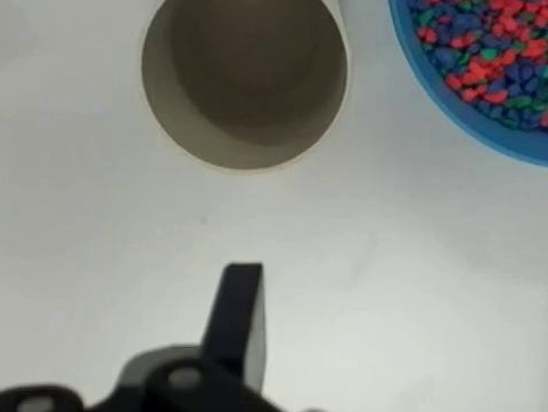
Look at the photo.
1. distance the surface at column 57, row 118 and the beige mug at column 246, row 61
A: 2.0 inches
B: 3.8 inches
B
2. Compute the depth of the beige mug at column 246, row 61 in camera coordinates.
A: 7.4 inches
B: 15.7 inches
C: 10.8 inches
B
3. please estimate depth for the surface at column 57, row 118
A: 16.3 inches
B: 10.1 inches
A
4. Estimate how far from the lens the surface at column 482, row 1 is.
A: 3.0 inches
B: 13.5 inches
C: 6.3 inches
B
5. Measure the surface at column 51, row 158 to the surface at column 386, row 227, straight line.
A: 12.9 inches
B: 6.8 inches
B
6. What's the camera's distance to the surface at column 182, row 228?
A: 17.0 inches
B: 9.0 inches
A
